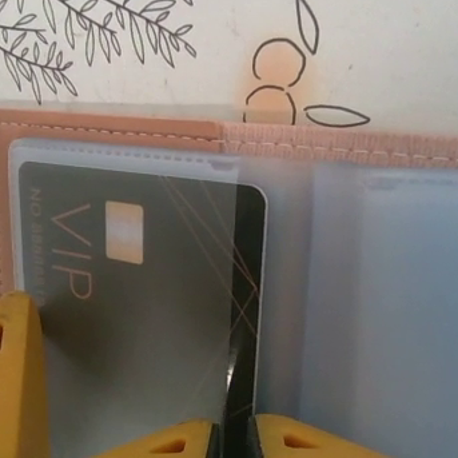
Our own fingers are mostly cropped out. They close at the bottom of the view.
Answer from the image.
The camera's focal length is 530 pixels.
- Up or down relative to the camera picture to get the arm pointing at the dark VIP card at (142, 265)?
- Nudge it up.
- In this wrist-cam shot, is the dark VIP card at (142, 265) on the left or the right side of the fingers?
- I'd say left.
